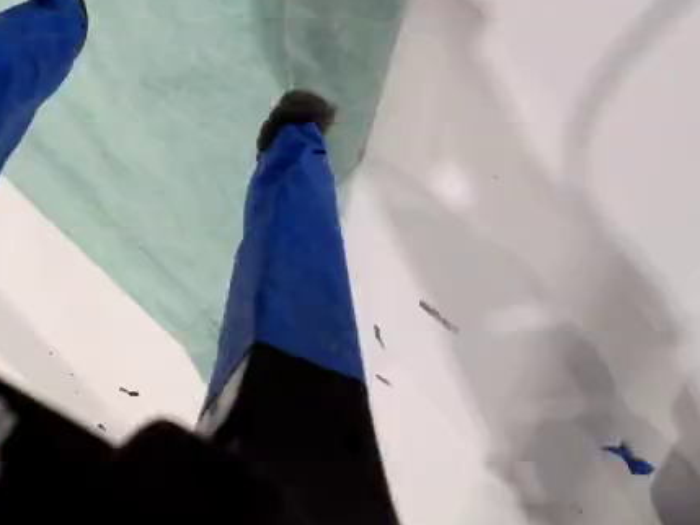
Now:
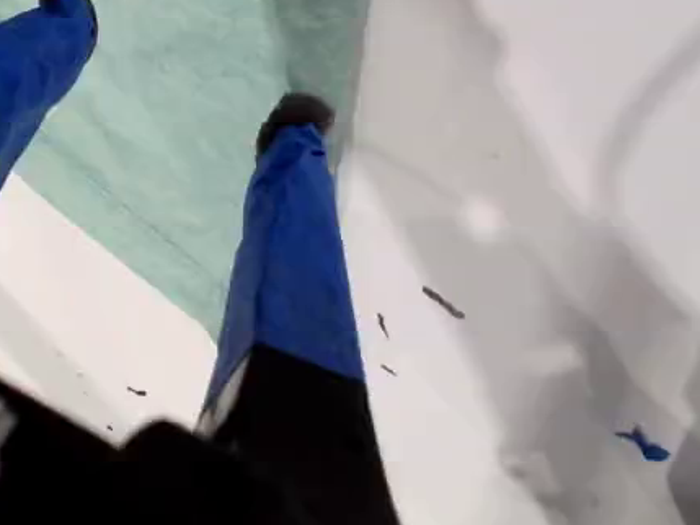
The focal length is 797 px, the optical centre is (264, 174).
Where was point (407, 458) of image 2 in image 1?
[397, 464]
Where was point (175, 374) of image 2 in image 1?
[168, 375]
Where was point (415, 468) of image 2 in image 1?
[405, 473]
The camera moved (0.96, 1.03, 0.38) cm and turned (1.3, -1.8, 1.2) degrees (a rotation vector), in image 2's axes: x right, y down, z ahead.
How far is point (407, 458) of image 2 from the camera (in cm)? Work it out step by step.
Same point in image 1: (397, 464)
Lens distortion: small
Corrected for the turn = (397, 464) rotated by (-1.3, 1.8, -1.2) degrees = (430, 483)
Shift in y = 483 - 458 = 25 px
Pixels from centre = 483 - 174 = 309 px
Depth = (focal length * move down - pixels from centre * move ahead) / shift = (797 * 1.03 - 309 * 0.38) / 25 = (820.91 - 117.42) / 25 = 703.49 / 25 = 28.1 cm
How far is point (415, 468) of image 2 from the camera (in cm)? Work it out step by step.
Same point in image 1: (405, 473)
Lens distortion: small
Corrected for the turn = (405, 473) rotated by (-1.3, 1.8, -1.2) degrees = (439, 492)
Shift in x = 439 - 415 = 24 px
Pixels from centre = 439 - 264 = 175 px
Depth = (focal length * move right - pixels from centre * move ahead) / shift = (797 * 0.96 - 175 * 0.38) / 24 = (765.12 - 66.5) / 24 = 698.62 / 24 = 29.1 cm
